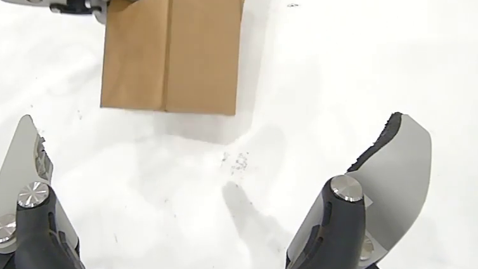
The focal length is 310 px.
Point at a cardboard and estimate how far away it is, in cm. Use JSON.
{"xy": [170, 47], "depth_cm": 22.1}
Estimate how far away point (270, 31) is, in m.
0.307
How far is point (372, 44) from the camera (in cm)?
26.7
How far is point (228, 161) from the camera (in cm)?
27.8
